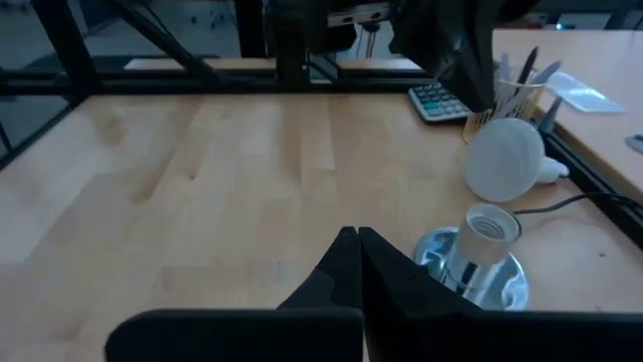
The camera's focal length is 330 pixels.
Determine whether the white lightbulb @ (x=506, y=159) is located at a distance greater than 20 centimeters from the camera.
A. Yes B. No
A.
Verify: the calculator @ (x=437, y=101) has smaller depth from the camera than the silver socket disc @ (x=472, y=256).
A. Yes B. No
B.
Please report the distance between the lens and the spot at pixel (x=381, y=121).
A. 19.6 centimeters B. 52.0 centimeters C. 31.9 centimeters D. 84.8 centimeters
B.
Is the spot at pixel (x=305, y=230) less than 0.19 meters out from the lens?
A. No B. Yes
A.
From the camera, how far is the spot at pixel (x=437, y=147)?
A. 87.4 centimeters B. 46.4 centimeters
B.
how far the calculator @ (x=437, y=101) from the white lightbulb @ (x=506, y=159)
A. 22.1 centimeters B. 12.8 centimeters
A.
